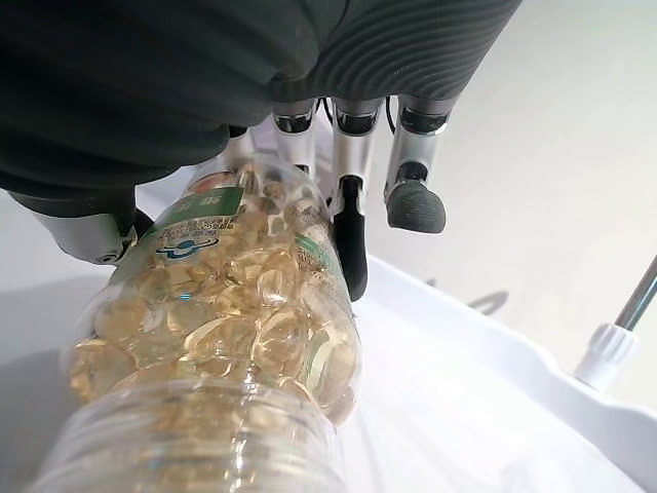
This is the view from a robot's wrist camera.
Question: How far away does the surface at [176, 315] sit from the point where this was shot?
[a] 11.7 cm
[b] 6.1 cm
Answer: b

